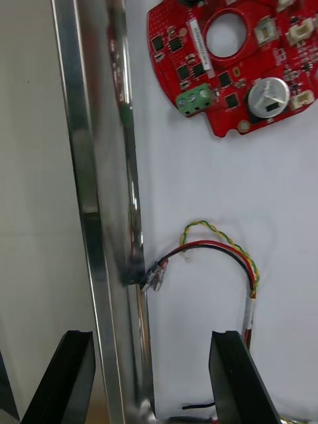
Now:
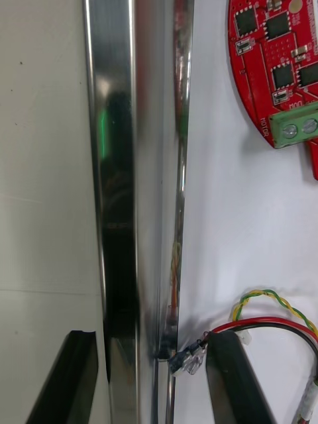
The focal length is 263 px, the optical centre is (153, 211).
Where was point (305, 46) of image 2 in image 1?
[192, 53]
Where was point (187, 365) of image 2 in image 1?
[151, 281]
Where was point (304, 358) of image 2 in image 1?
[238, 276]
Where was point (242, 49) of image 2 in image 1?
[158, 59]
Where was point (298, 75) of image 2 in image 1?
[192, 71]
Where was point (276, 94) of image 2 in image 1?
[181, 83]
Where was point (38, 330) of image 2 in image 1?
[47, 263]
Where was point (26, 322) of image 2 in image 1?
[39, 257]
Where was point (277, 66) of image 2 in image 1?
[179, 67]
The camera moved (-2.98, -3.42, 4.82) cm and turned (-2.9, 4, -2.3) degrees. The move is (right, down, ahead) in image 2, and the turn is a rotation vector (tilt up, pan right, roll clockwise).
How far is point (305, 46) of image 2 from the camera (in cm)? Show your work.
Match in image 1: (192, 53)
Lens distortion: too large to triangulate
Depth by eye ≈ 7.4 cm
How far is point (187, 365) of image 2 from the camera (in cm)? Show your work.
Match in image 1: (151, 281)
Lens distortion: small
Corrected for the turn = (151, 281) rotated by (2.9, -4, 2.3) degrees = (130, 267)
Disparity in y = 267 − 365 = -98 px
Pixels from centre = 267 − 211 = 56 px
Depth = (focal length × move down − pixels from centre × move ahead) / disparity = (263 × (-3.42) − 56 × 4.82) / (-98) = (-899.46 − 269.92) / (-98) = -1169.38 / (-98) = 11.9 cm
